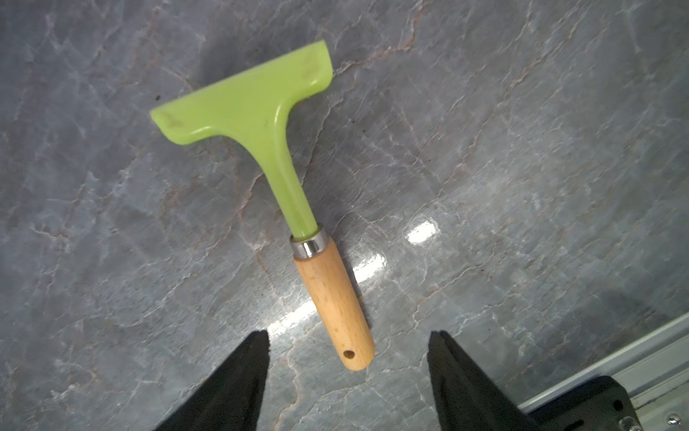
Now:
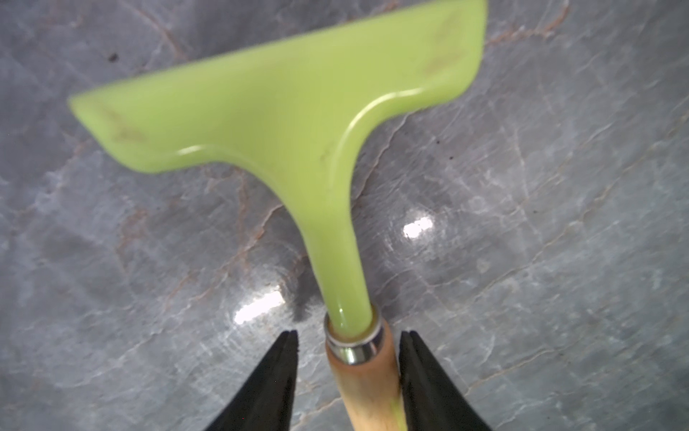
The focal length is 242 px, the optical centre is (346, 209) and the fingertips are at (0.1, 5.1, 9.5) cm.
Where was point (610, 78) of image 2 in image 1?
[454, 68]
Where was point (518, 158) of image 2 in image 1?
[408, 125]
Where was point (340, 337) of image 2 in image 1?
[296, 240]
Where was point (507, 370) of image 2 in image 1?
[443, 288]
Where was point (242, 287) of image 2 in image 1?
[241, 236]
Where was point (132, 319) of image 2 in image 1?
[170, 267]
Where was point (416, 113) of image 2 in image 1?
[336, 106]
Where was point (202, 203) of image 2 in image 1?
[212, 179]
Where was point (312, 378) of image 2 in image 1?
[297, 304]
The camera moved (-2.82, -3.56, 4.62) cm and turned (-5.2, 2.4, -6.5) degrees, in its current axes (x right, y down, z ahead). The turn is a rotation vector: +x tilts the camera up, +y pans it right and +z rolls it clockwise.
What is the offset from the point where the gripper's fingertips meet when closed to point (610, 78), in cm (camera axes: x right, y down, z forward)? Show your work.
Same point in image 1: (454, 68)
Lens distortion: small
With the camera's turn undone = (454, 68) rotated by (5.2, -2.4, 6.5) degrees = (465, 54)
Disparity in x = 465 - 610 = -145 px
Pixels from centre = 465 - 346 = 119 px
Depth = (focal length × move right - pixels from centre × move ahead) / disparity = (242 × (-2.82) - 119 × 4.62) / (-145) = (-682.44 - 549.78) / (-145) = -1232.22 / (-145) = 8.5 cm
Right of the camera ≈ 9.3 cm
Down from the camera ≈ -4.3 cm
Offset = (right, down, depth) - fingertips = (9.3, -4.3, 8.5) - (0.1, 5.1, 9.5) = (9.2, -9.4, -1.0) cm
Is that point where the fingertips would close? no
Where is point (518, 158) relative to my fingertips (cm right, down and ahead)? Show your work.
Same point in image 1: (408, 125)
Lens distortion: small
With the camera's turn undone = (408, 125) rotated by (5.2, -2.4, 6.5) degrees = (410, 108)
Disparity in x = 410 - 518 = -108 px
Pixels from centre = 410 - 346 = 64 px
Depth = (focal length × move right - pixels from centre × move ahead) / disparity = (242 × (-2.82) - 64 × 4.62) / (-108) = (-682.44 - 295.68) / (-108) = -978.12 / (-108) = 9.1 cm
Right of the camera = (x - centre x) × depth / focal length = (518 - 346) × 9.1 / 242 = 6.5 cm
Down from the camera = (y - centre y) × depth / focal length = (158 - 209) × 9.1 / 242 = -1.9 cm
Offset = (right, down, depth) - fingertips = (6.5, -1.9, 9.1) - (0.1, 5.1, 9.5) = (6.4, -7.0, -0.4) cm
Is that point where the fingertips would close? no
